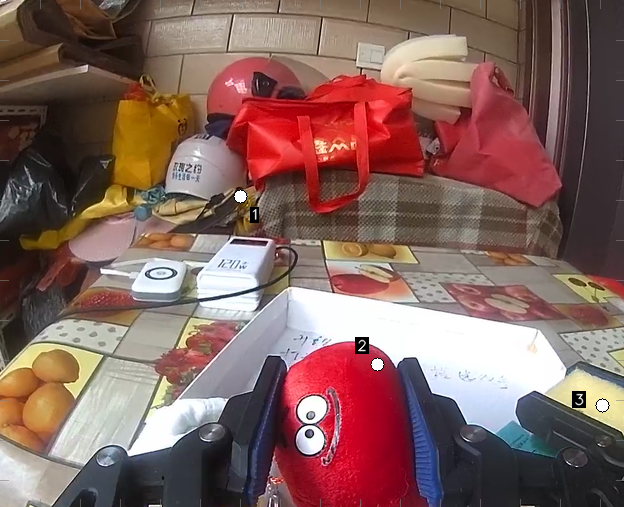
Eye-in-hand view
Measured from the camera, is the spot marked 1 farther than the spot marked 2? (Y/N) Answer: Y
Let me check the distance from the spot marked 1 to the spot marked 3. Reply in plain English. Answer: The segment joining the spot marked 1 and the spot marked 3 has a length of 32in.
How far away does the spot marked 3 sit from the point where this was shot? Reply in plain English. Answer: The camera's distance to the spot marked 3 comes out to 4in.
